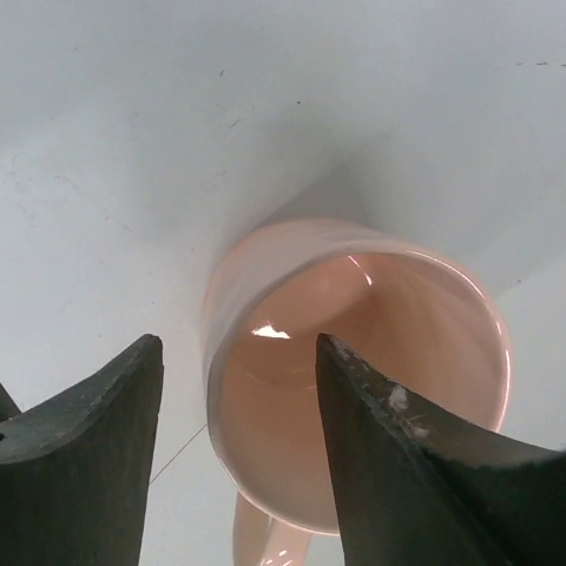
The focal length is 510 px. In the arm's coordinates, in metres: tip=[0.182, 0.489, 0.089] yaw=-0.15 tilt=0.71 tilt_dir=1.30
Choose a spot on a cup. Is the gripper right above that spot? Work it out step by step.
Cup: pixel (287, 264)
Where the gripper would land: (223, 295)
Offset right in the image ~ 0.014 m
Offset up in the image ~ 0.023 m
Image right, in the arm's axes = (cos(yaw), sin(yaw)) = (cos(-0.15), sin(-0.15)) = (0.989, -0.149)
Image up, in the arm's axes = (-sin(yaw), cos(yaw)) = (0.149, 0.989)
Move = offset right * image right + offset up * image up = 0.014 * (0.989, -0.149) + 0.023 * (0.149, 0.989) = (0.017, 0.021) m
Target = tip + move = (0.182, 0.489) + (0.017, 0.021) = (0.199, 0.510) m
Length of the move = sqrt(0.017**2 + 0.021**2) = 0.027 m
Lined up (within 0.02 m)? 0.027 >= 0.02, so no
